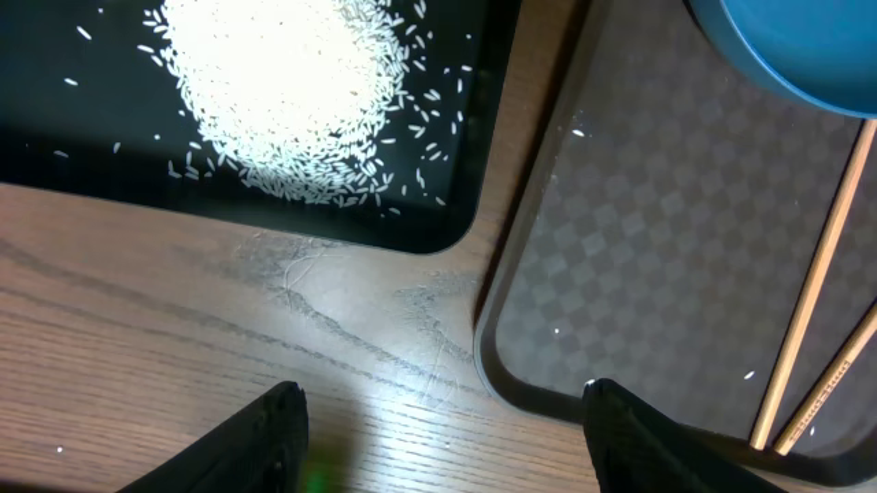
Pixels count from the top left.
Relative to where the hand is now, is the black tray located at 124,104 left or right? left
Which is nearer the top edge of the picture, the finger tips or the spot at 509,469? the finger tips
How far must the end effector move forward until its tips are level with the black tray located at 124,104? 15.7 centimetres
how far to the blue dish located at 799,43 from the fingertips 28.0 centimetres
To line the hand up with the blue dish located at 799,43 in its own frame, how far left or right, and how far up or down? right 19.3 centimetres, up 6.7 centimetres
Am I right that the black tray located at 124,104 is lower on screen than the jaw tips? no
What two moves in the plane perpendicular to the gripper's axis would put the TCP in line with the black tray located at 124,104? left 15.8 centimetres, up 4.0 centimetres
